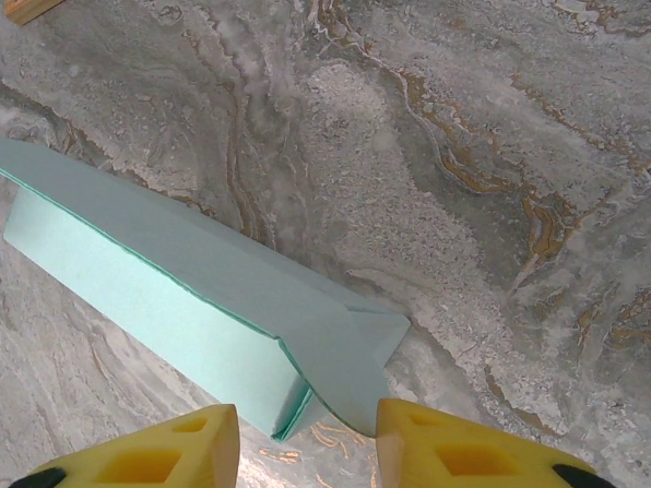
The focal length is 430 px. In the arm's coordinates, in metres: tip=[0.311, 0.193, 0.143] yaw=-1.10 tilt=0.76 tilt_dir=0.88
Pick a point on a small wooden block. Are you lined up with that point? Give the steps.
Small wooden block: pixel (21, 14)
Where the gripper would land if lowered vertically: (397, 389)
Offset right in the picture ≈ -0.294 m
Offset up in the picture ≈ 0.308 m
Picture right, in the arm's axes = (cos(yaw), sin(yaw)) = (cos(-1.10), sin(-1.10)) = (0.454, -0.891)
Picture up, in the arm's axes = (-sin(yaw), cos(yaw)) = (0.891, 0.454)
Move = offset right × picture right + offset up × picture up = -0.294 × (0.454, -0.891) + 0.308 × (0.891, 0.454) = (0.141, 0.402) m
New position = tip + move = (0.311, 0.193) + (0.141, 0.402) = (0.452, 0.595) m
Length of the move = √(0.141² + 0.402²) = 0.426 m
Lined up (within 0.02 m)? 0.426 ≥ 0.02, so no
